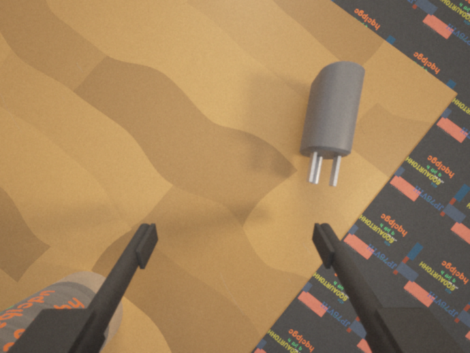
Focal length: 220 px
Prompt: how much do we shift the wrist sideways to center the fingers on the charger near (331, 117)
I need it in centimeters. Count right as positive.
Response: +4.7

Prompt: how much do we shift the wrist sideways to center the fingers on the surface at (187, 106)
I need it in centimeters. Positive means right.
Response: -3.2

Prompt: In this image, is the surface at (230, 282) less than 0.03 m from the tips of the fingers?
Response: no

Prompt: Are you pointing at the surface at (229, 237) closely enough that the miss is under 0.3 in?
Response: no

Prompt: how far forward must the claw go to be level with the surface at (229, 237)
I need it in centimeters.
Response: 1.9

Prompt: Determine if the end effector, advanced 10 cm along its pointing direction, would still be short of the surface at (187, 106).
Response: no

